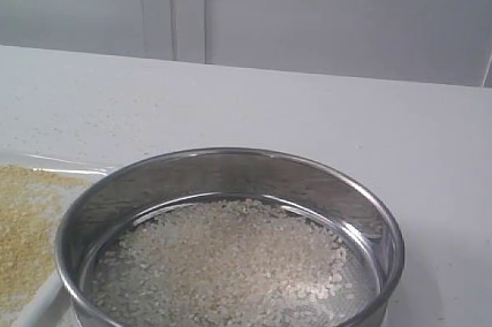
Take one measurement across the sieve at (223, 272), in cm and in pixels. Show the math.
True span: about 19.3 cm
Edge pixels: (68, 291), (403, 250)
Span in pixels = sqrt((403 - 68)^2 + (291 - 250)^2) = 337 px
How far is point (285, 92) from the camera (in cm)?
66.1
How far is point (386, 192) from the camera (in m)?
0.491
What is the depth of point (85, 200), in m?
0.377
